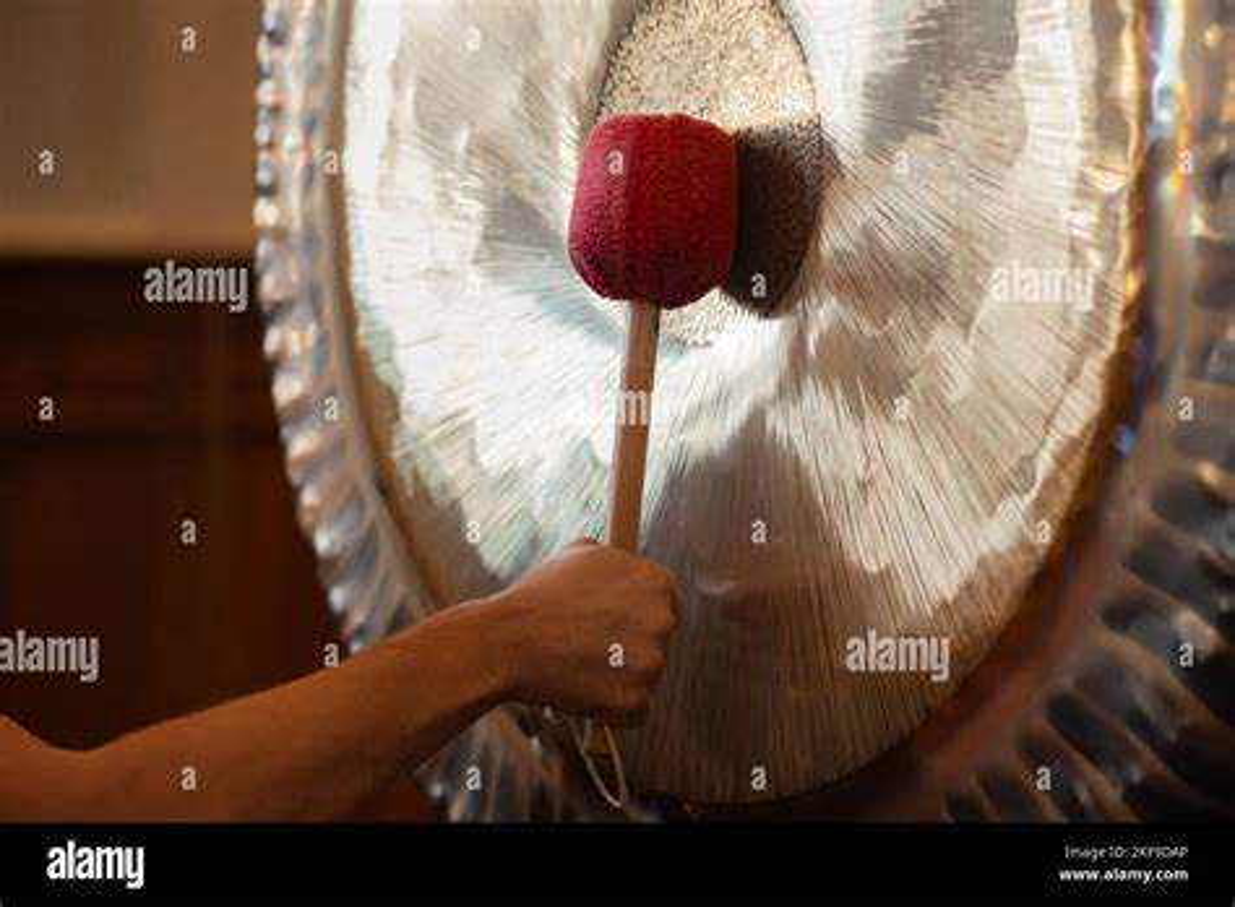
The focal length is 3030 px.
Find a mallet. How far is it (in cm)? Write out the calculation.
Pixel: (650, 267)
Opposite edges: (603, 793), (665, 115)
Span in the image = sqrt((665 - 603)^2 + (793 - 115)^2) = 681 px
Actual span: about 35.5 cm
Distance from the camera = focal length * actual span / span in the image = 3030 * 35.5 / 681 = 158.0 cm
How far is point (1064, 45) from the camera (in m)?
1.45
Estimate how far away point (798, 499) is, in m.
1.59
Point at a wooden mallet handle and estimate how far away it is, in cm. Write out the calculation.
Pixel: (631, 446)
Opposite edges: (600, 754), (642, 301)
Span in the image = sqrt((642 - 600)^2 + (754 - 301)^2) = 455 px
Actual span: about 24.3 cm
Distance from the camera = focal length * actual span / span in the image = 3030 * 24.3 / 455 = 161.8 cm
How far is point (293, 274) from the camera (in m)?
2.08
